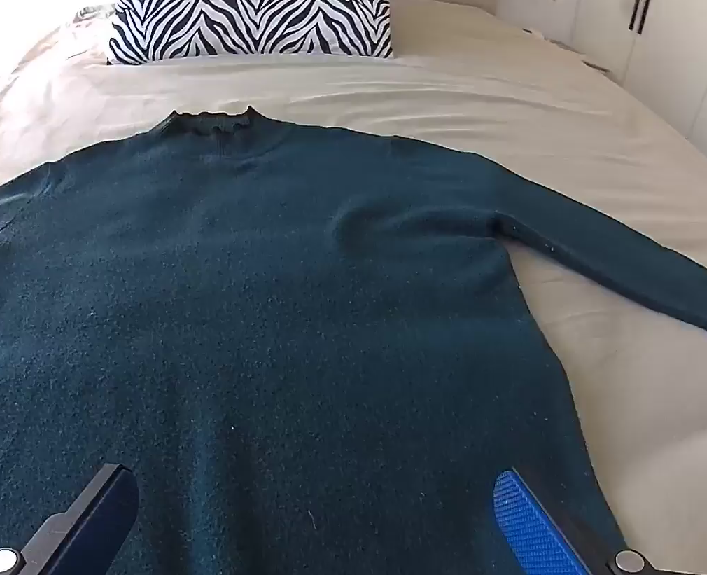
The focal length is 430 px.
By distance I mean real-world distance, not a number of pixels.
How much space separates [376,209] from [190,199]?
18.3cm

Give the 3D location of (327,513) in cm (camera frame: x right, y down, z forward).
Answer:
(-1.2, 11.8, 20.5)

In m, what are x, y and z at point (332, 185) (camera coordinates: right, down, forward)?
(-0.021, -0.104, 0.432)

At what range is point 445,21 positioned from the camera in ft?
3.836

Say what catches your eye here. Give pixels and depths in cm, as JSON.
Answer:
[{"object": "bed", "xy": [538, 125], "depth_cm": 67.6}, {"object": "dark teal sweater", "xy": [216, 342], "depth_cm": 27.8}, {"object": "zebra-print pillow", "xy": [252, 10], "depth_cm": 79.3}]

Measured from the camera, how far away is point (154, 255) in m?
0.336

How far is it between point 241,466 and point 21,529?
5.66 inches

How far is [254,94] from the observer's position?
0.684m

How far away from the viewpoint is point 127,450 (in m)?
0.211

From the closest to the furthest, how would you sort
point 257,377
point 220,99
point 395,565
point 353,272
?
point 395,565
point 257,377
point 353,272
point 220,99

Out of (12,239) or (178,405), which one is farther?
(12,239)

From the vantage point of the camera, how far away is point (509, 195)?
0.458 meters

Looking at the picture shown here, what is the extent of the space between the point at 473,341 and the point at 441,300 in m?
0.043

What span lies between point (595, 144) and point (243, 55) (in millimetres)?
727

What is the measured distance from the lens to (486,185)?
464 millimetres

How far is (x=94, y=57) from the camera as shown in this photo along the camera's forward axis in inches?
35.18

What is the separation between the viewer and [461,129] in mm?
626

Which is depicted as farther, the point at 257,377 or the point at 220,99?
the point at 220,99
